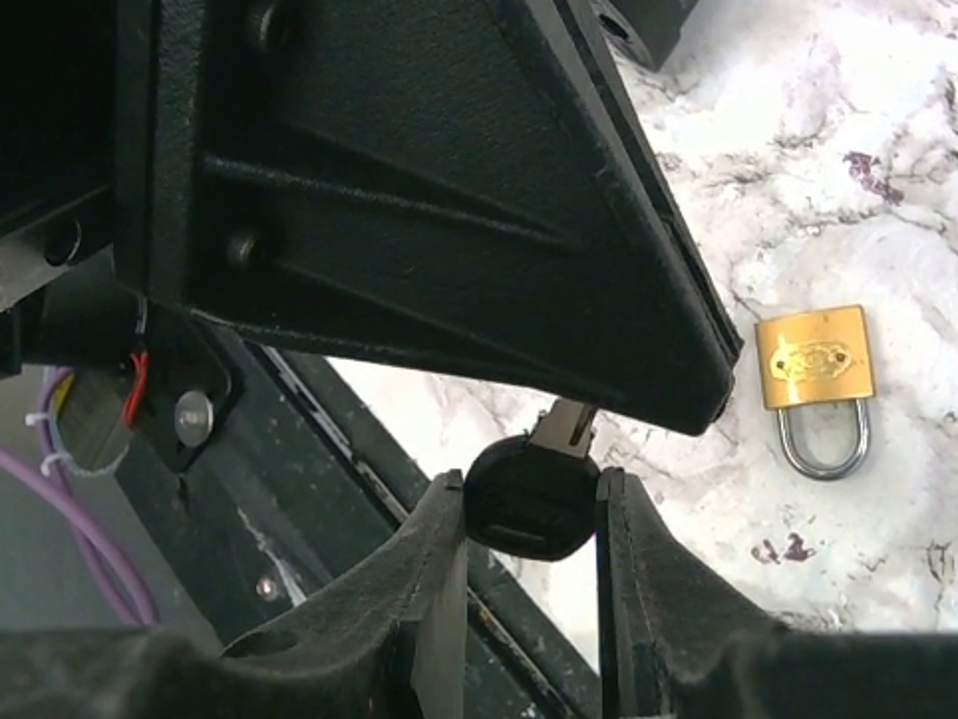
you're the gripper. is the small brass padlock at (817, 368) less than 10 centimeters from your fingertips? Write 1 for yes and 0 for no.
0
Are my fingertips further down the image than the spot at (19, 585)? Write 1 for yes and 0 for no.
0.
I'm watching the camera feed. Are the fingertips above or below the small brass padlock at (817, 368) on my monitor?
The fingertips appear below the small brass padlock at (817, 368) in the image.
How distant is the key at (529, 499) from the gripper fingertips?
Distance is 0.9 centimeters.
